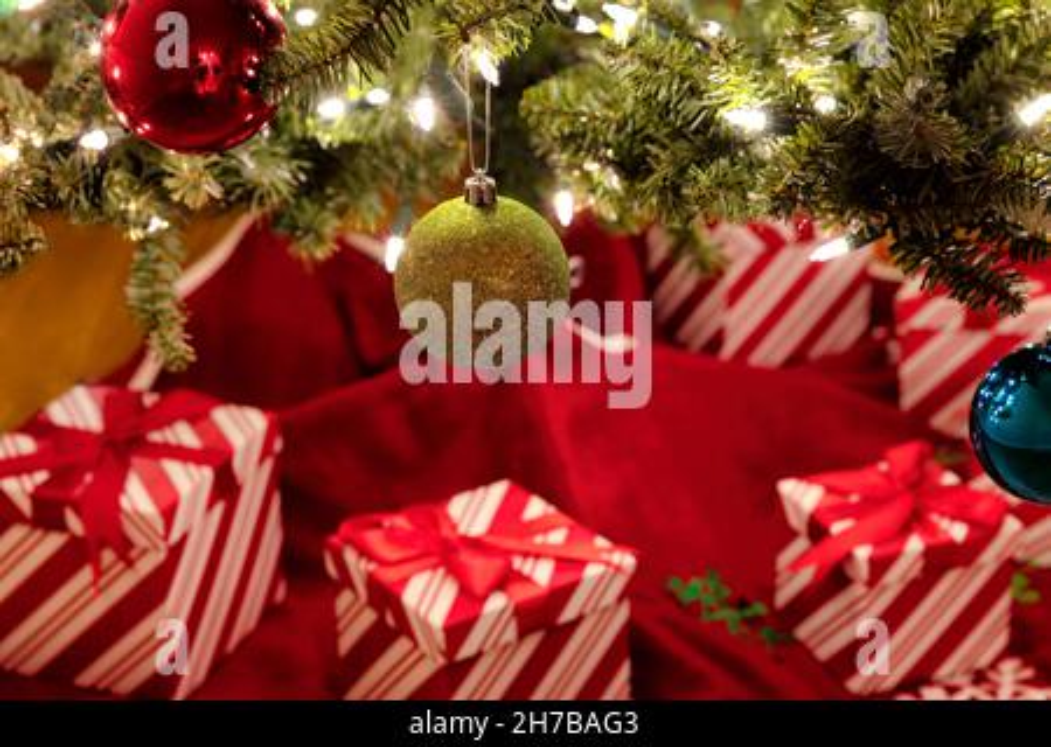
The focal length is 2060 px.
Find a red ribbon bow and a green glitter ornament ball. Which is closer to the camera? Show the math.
Red ribbon bow: at (458, 549), depth ~ 113.5 cm
Green glitter ornament ball: at (484, 264), depth ~ 86.7 cm
Depths: 86.7 < 113.5
Closer: green glitter ornament ball
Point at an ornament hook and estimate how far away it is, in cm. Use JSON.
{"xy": [479, 173], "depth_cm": 87.9}
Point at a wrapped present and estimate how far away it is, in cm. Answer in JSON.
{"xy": [479, 603], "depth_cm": 109.9}
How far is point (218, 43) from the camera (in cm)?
83.5
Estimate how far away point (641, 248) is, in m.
1.473
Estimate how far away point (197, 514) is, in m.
1.158
